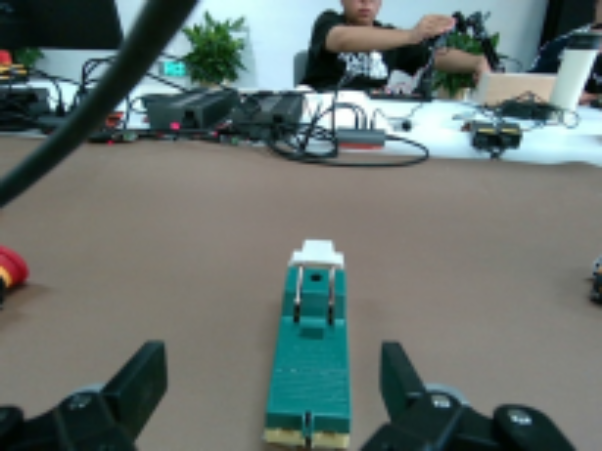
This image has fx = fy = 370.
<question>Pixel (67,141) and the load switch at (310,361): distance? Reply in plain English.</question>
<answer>They're about 6.4 inches apart.</answer>
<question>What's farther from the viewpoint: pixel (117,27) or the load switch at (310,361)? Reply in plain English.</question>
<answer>Looks like pixel (117,27).</answer>
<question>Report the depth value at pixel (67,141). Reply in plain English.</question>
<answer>Close to 4.3 inches.</answer>
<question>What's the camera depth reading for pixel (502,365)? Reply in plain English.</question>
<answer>It's roughly 9.8 inches from the lens.</answer>
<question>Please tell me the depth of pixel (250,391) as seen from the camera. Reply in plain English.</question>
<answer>Somewhere near 9.0 inches.</answer>
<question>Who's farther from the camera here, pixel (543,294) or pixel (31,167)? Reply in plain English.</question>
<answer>Pixel (543,294), it's more distant.</answer>
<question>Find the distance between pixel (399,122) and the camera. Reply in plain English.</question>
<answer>Somewhere near 33.2 inches.</answer>
